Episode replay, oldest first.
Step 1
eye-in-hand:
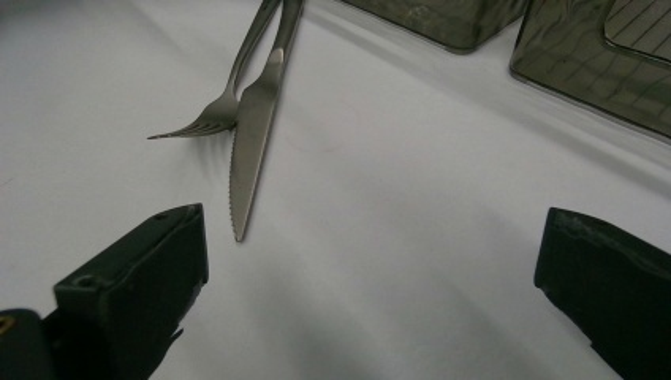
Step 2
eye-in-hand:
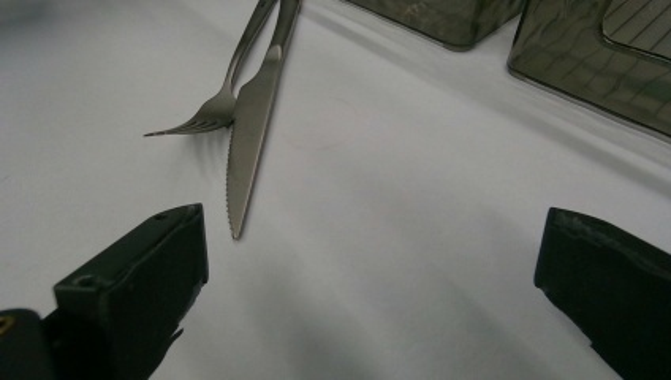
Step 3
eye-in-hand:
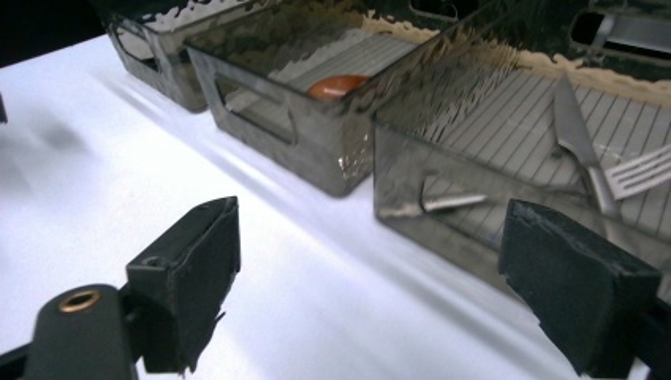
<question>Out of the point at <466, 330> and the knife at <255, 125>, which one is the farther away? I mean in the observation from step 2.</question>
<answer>the knife at <255, 125></answer>
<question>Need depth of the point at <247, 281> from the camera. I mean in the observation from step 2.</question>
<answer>approximately 128 millimeters</answer>
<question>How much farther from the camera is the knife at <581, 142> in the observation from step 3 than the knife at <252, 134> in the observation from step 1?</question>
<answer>81 millimeters</answer>
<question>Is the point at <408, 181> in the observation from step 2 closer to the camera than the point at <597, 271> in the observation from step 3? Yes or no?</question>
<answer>no</answer>
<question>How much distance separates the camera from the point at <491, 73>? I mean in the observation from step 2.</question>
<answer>approximately 180 millimeters</answer>
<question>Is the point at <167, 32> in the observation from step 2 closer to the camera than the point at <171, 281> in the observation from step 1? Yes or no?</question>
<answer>no</answer>
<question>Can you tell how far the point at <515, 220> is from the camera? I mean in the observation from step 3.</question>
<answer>approximately 90 millimeters</answer>
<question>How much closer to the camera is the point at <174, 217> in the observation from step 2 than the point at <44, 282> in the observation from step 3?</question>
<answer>134 millimeters</answer>
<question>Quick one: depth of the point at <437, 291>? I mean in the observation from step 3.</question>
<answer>approximately 182 millimeters</answer>
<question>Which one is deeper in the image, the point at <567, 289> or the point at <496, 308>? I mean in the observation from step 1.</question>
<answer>the point at <496, 308></answer>
